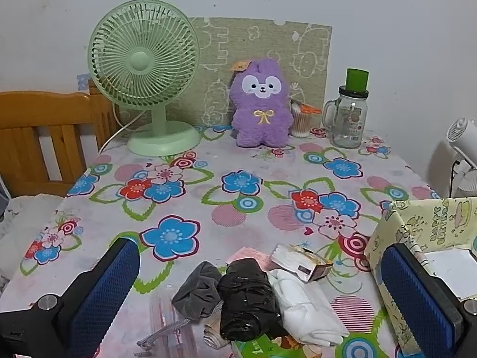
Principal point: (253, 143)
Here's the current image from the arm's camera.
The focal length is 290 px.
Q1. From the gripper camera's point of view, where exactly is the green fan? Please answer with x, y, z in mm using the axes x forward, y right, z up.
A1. 452, -200, 194

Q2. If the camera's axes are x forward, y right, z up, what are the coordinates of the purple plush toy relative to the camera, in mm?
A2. 635, 7, 86

